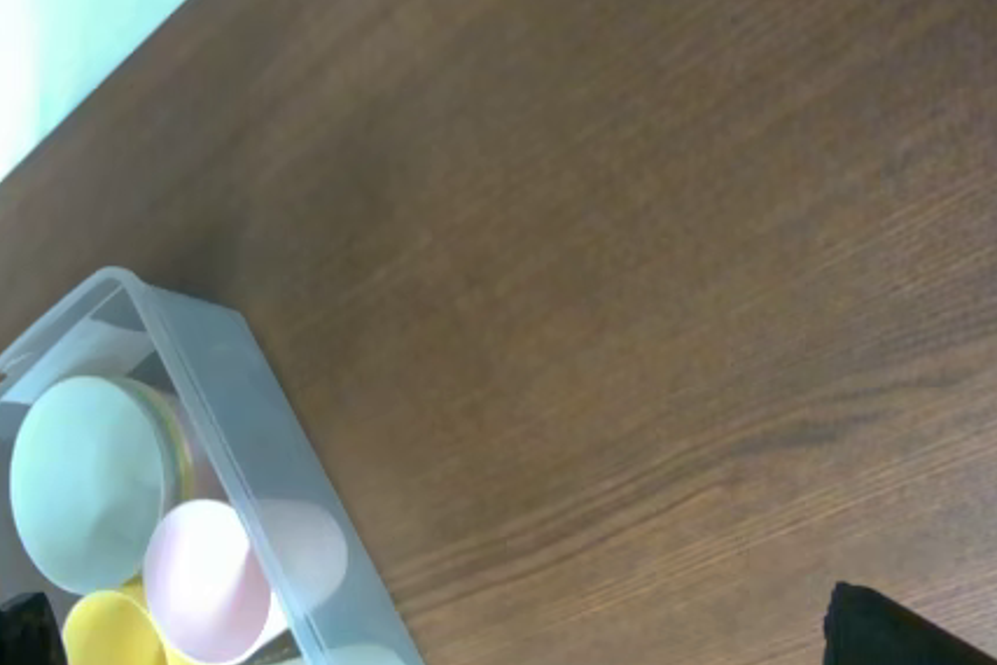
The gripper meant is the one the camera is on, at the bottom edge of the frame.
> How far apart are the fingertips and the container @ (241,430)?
30.1 centimetres
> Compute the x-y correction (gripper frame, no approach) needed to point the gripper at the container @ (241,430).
left 9.4 centimetres, then down 12.1 centimetres
